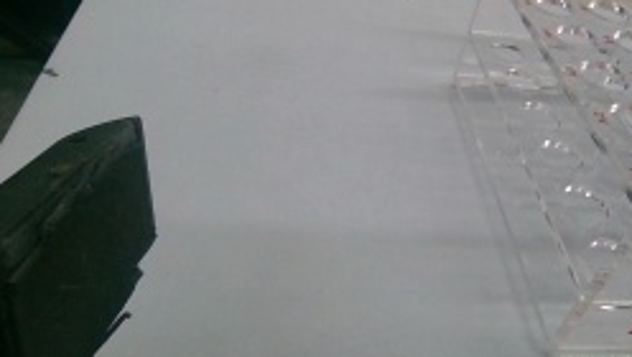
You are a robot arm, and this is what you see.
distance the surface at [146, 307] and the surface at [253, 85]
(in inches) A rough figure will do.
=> Straight-line distance, the surface at [146, 307] to the surface at [253, 85]: 5 in.
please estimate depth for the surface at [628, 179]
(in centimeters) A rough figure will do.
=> In this image, the depth of the surface at [628, 179] is roughly 14 cm.
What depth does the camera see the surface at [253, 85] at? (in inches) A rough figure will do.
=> The depth of the surface at [253, 85] is 11 in.
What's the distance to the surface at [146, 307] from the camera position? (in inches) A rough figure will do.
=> From the viewpoint of this photo, the surface at [146, 307] is 7 in away.
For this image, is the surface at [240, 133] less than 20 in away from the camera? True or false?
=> true
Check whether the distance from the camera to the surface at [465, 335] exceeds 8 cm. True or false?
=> true
